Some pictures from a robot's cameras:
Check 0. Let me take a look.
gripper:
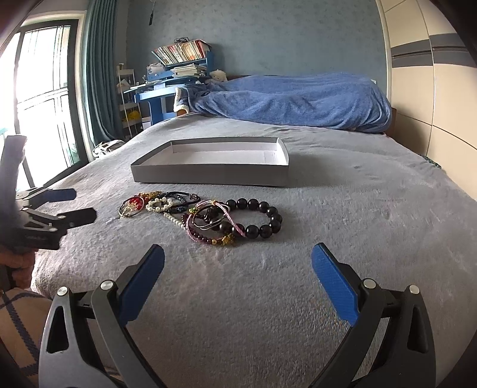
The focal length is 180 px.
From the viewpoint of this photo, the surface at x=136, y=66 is 65.2 in away.
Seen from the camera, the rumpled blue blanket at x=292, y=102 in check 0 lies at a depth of 36.7 in.
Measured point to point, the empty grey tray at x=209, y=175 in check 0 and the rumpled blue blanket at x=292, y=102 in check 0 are 35.2 in apart.
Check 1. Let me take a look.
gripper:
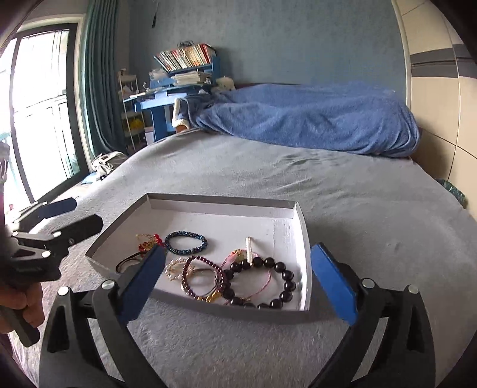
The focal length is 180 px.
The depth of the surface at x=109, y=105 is 57.9 in.
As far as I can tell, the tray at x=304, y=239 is 8.7 in from the camera.
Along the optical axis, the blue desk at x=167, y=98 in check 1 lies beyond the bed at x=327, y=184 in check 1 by 35.3 in.
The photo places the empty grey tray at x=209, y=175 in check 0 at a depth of 11.6 in.
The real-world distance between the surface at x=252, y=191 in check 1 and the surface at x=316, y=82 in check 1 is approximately 59.0 in.
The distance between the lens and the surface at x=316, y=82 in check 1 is 51.3 in.
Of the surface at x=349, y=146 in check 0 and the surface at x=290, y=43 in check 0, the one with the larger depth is the surface at x=290, y=43 in check 0.
